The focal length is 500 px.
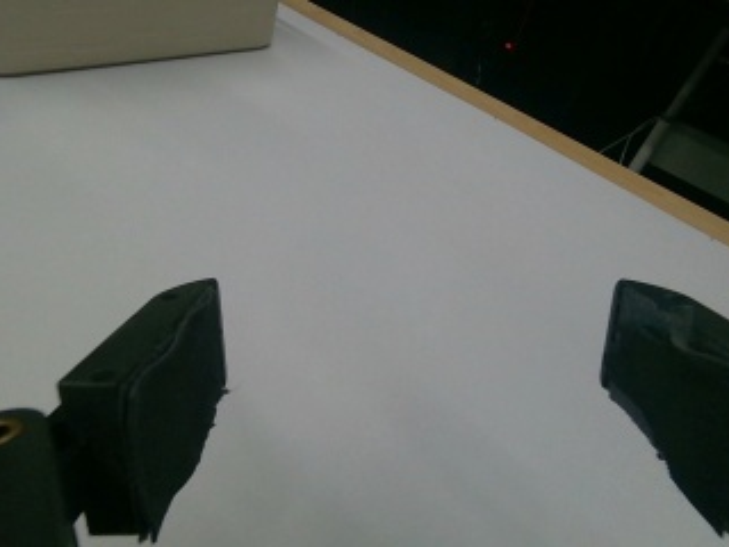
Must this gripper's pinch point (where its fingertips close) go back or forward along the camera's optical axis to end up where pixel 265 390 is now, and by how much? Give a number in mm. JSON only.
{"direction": "forward", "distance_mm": 82}

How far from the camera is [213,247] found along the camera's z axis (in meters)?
0.25

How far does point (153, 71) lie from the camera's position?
0.37m

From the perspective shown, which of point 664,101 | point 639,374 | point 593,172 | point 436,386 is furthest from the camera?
point 664,101

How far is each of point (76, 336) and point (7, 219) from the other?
0.08 meters

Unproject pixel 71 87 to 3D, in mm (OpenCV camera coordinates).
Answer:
(-194, -123, 329)

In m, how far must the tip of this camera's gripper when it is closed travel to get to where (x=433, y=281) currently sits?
0.15

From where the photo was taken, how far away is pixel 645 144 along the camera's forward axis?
1519mm

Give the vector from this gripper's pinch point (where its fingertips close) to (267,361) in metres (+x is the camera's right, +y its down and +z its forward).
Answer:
(-0.050, 0.030, 0.092)

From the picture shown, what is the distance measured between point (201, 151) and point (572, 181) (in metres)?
0.28

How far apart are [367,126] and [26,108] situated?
0.731ft

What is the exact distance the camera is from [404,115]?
0.41 metres

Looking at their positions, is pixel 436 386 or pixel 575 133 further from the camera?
pixel 575 133

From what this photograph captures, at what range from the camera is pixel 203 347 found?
3.31 inches

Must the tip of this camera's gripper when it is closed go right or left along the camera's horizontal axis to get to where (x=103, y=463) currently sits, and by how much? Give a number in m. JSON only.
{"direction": "left", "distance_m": 0.044}

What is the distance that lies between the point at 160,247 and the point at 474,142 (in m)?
0.26

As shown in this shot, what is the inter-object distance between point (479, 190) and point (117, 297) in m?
0.24

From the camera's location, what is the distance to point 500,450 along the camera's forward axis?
196 millimetres

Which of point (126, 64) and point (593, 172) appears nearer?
point (126, 64)

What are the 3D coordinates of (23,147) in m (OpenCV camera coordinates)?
(-0.188, -0.070, 0.273)

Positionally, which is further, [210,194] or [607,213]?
[607,213]

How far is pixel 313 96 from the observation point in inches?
15.63

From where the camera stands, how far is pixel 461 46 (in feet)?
5.17

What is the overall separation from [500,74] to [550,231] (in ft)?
6.01

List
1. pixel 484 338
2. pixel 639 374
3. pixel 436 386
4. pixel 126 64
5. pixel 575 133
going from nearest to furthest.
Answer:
pixel 639 374
pixel 436 386
pixel 484 338
pixel 126 64
pixel 575 133

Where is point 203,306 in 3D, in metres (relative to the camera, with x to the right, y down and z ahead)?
(-0.028, 0.006, 0.085)

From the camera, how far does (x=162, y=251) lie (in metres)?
0.24
